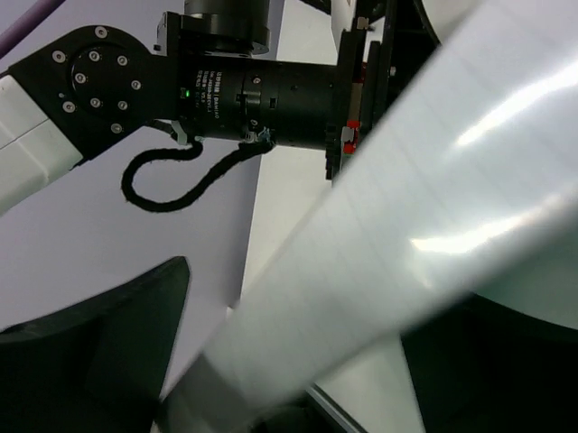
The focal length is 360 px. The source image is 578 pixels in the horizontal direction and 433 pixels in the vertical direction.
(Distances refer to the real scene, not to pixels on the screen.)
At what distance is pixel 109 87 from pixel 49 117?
3.5 cm

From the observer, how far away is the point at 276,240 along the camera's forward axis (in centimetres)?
52.2

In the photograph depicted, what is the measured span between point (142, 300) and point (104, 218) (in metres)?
0.488

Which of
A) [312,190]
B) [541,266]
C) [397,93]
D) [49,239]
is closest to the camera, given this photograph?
[397,93]

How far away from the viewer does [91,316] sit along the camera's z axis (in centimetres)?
8.4

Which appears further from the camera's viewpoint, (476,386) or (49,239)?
(49,239)

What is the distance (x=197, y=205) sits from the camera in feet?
1.957

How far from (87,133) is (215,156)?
16.28 inches

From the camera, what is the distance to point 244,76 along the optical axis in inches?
8.87

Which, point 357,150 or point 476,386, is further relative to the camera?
point 357,150

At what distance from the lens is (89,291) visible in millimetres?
530

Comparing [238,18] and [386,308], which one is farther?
[238,18]

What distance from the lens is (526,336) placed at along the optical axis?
64 mm

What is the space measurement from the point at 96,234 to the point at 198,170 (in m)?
0.184

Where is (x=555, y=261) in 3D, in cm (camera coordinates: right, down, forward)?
(15.8, 2.7, 20.5)

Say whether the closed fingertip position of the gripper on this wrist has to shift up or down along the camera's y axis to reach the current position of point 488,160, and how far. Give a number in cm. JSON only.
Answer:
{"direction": "up", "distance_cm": 3.0}

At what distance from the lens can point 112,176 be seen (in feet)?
1.745

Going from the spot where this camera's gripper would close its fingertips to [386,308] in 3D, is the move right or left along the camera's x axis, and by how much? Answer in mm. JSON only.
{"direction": "right", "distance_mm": 20}

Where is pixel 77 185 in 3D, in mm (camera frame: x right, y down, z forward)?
(-302, -43, 511)

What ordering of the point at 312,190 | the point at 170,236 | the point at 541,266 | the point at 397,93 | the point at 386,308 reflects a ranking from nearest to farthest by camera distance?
1. the point at 386,308
2. the point at 397,93
3. the point at 541,266
4. the point at 312,190
5. the point at 170,236

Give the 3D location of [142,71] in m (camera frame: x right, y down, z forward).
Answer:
(-0.081, -0.081, 0.200)

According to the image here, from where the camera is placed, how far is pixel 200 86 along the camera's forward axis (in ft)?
0.733

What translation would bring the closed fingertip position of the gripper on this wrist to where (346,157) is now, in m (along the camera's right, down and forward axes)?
(0.035, -0.054, 0.055)

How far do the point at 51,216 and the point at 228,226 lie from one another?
0.265 metres

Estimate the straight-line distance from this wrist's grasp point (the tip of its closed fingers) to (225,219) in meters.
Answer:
0.482

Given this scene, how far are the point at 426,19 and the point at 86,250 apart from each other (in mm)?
526

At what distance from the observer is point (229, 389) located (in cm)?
9.4
